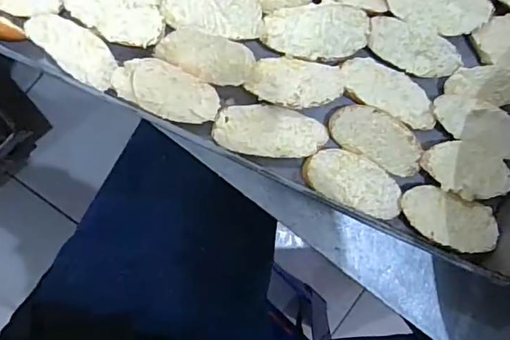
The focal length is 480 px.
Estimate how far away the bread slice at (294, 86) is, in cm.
39.6
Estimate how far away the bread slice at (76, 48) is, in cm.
37.8
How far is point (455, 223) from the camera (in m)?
0.397
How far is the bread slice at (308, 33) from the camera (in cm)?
39.6
